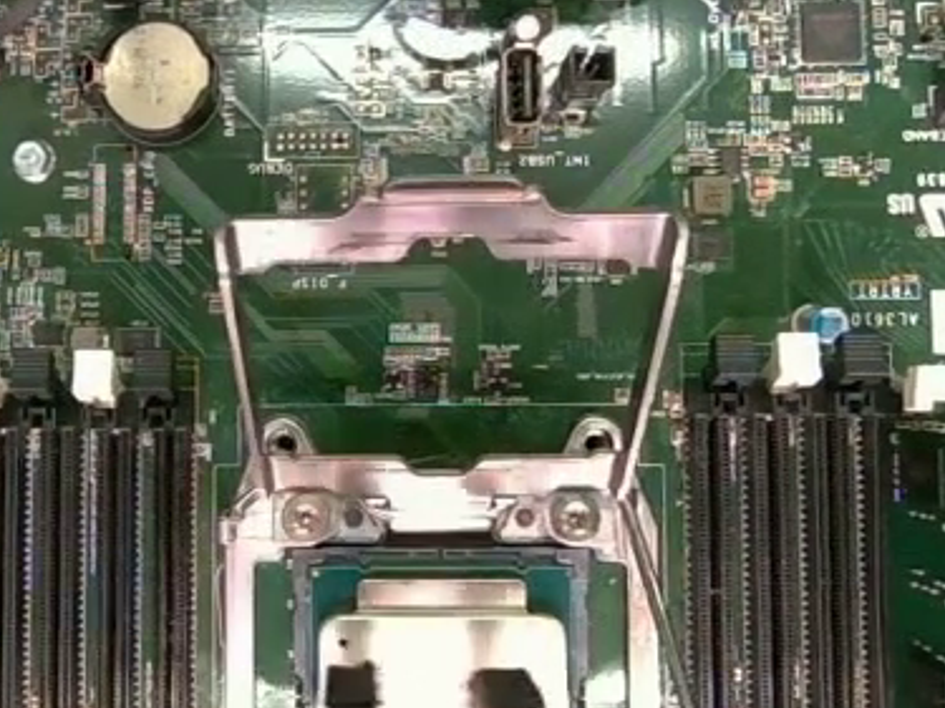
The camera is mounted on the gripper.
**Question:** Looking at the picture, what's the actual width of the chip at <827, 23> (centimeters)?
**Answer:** roughly 1.1 cm

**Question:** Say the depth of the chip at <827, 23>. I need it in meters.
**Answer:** Its depth is about 0.180 m.

